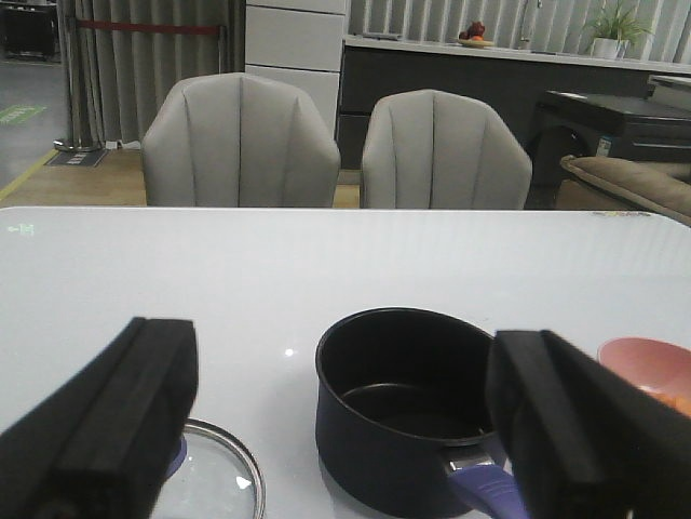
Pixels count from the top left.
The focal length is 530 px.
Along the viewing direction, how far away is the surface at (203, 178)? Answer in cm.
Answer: approximately 134.9 cm
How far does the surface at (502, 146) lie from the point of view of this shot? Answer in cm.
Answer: approximately 142.5 cm
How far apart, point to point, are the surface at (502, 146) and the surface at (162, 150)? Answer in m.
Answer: approximately 0.869 m
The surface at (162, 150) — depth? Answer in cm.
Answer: approximately 124.0 cm
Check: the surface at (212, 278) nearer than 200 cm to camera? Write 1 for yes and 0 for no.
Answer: 1
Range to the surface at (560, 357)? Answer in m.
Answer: approximately 0.093 m
